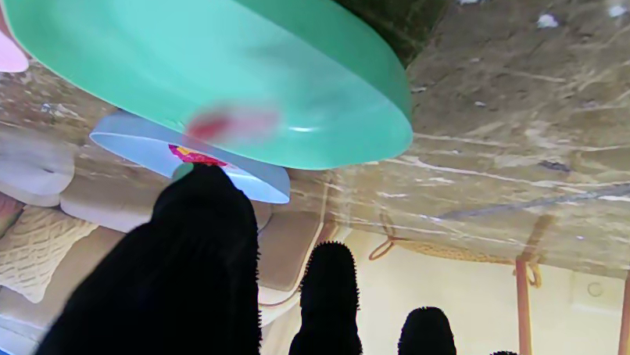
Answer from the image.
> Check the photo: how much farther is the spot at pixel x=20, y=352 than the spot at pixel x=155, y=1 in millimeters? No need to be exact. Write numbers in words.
Five hundred sixty-nine millimetres
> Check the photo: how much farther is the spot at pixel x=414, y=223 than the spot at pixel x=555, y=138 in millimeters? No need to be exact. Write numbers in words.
Two hundred forty-three millimetres
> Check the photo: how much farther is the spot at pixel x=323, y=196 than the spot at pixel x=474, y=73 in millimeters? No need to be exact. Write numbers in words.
Two hundred seventy millimetres
